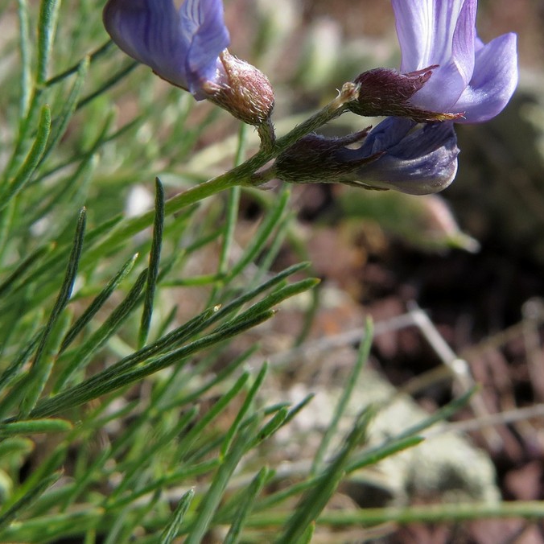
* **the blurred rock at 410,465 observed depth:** 6 inches
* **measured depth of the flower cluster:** 3 inches
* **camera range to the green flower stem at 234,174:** 3 inches
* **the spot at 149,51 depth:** 3 inches
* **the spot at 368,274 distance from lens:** 7 inches
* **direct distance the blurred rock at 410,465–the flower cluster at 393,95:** 3 inches
